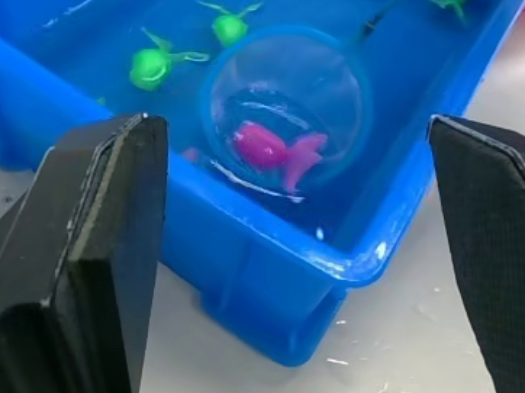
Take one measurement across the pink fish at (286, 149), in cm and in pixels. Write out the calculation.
Real size: about 3.4 cm
Endpoints: (245, 122), (312, 166)
Size in pixels = sqrt((312 - 245)^2 + (166 - 122)^2) = 80 px
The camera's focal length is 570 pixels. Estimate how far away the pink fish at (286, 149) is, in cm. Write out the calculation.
Distance from the camera = focal length * real size / size in pixels = 570 * 3.4 / 80 = 24.2 cm
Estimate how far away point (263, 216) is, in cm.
15.9
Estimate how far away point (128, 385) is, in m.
0.066
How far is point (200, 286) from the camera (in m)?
0.217
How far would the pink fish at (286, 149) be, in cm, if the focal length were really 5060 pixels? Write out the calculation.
Distance from the camera = focal length * real size / size in pixels = 5060 * 3.4 / 80 = 215.1 cm
